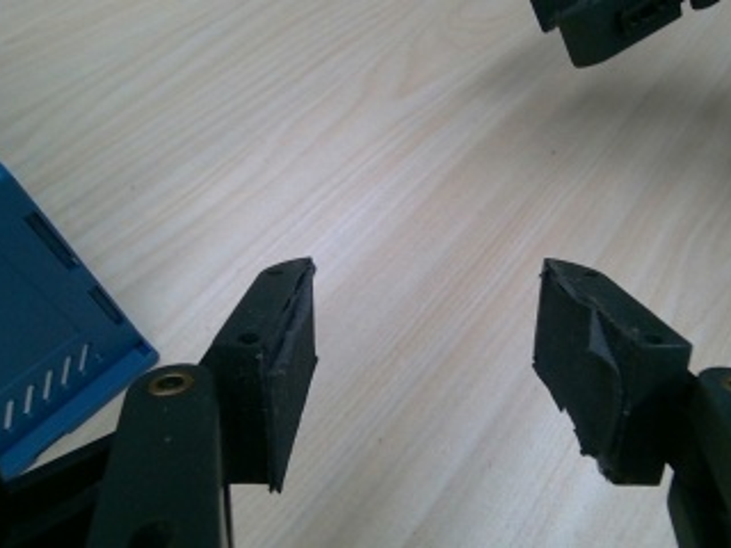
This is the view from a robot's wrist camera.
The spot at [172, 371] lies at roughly 2.9 in from the camera.
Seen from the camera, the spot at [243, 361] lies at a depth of 2.9 in.
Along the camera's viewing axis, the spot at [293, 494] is 6.6 in out.
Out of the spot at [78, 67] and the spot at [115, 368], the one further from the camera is the spot at [78, 67].
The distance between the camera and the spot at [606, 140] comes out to 10.4 in.
